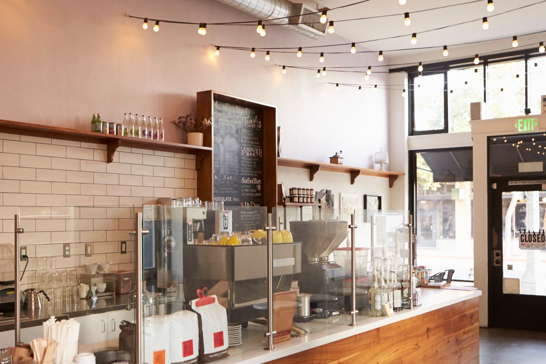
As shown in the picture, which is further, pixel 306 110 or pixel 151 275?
pixel 306 110

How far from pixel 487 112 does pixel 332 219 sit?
6.96 m

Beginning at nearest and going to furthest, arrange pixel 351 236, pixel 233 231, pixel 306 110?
pixel 233 231
pixel 351 236
pixel 306 110

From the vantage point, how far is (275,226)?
3483 millimetres

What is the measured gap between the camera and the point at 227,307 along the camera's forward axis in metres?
3.19

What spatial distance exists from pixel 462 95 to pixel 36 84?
7511mm

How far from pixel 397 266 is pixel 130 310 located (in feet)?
9.07

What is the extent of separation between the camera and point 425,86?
10961mm

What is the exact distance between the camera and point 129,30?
20.0 ft

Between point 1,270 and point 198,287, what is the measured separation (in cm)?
254

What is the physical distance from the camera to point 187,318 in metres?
2.89

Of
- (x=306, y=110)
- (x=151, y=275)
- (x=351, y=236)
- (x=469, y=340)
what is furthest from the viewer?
(x=306, y=110)

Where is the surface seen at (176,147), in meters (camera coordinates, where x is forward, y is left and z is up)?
(6.19, 0.98, 0.35)

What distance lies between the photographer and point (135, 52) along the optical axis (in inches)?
241

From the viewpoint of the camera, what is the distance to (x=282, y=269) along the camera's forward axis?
3544mm

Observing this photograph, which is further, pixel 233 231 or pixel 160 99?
pixel 160 99

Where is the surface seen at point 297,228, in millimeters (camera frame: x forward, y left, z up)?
(3804, -146, -288)

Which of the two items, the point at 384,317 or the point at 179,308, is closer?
the point at 179,308

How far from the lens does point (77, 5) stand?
18.3ft

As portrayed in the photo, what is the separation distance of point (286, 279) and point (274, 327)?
0.99 feet

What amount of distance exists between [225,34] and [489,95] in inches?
199

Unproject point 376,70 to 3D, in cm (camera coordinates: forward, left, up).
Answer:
(1067, -176, 189)

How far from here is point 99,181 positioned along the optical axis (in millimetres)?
5588
